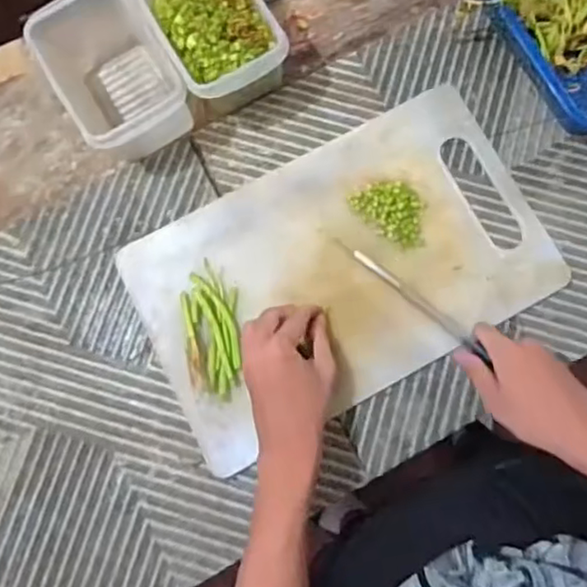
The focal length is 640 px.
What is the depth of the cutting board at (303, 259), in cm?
63.9
